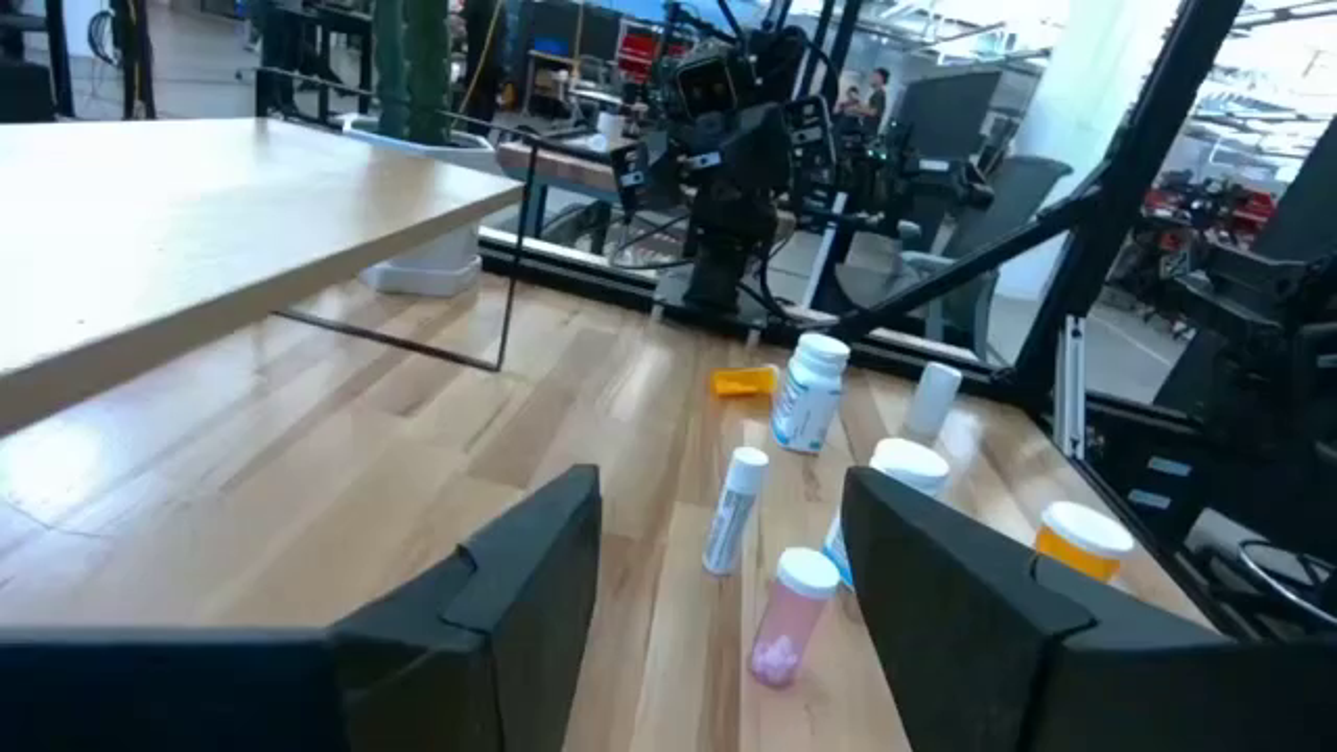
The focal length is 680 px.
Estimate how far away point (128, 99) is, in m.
3.501
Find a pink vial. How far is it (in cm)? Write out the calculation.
Pixel: (790, 613)
Opposite edges: (765, 610), (815, 625)
Apparent size = √((815 − 765)² + (625 − 610)²) = 52 px
Real size ≈ 2.2 cm
Distance from the camera = focal length × real size ÷ apparent size = 680 × 2.2 ÷ 52 = 28.8 cm
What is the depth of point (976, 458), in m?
0.595
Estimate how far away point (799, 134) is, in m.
0.579
